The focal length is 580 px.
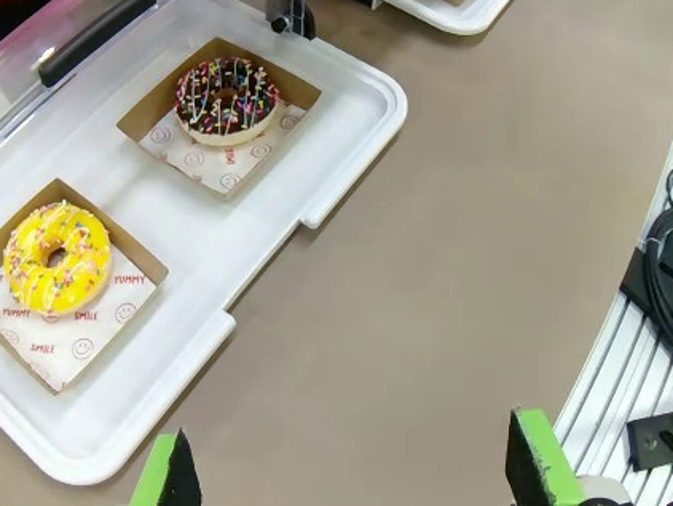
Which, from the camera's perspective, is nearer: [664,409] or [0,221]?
[0,221]

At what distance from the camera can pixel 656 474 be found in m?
0.557

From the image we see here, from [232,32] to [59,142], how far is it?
211 millimetres

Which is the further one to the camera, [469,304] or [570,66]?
[570,66]

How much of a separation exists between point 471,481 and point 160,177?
1.193ft

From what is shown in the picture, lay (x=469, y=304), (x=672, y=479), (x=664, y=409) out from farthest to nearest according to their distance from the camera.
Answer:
(x=664, y=409), (x=672, y=479), (x=469, y=304)

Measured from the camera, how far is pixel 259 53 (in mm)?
563

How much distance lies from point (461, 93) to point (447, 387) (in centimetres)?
30.7

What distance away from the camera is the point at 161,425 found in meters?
0.410

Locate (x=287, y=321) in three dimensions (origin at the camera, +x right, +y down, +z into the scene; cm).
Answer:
(-3.9, 5.4, 45.5)

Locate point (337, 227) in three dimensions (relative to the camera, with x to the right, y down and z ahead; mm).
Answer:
(1, -22, 497)

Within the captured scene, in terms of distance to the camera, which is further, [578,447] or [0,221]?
[578,447]

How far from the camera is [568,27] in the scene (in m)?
0.649

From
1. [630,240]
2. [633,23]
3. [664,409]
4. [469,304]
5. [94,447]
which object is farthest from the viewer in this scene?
[633,23]

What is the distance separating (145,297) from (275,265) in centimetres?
11.0

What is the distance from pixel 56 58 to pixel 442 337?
350mm

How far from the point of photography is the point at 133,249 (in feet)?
1.446

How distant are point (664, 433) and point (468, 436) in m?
0.317

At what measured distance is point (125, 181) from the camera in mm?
489

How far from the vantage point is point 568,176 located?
0.546 metres

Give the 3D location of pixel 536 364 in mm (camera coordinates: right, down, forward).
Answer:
(168, 93, 458)

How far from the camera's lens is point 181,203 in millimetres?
483

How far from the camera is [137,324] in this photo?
0.432m
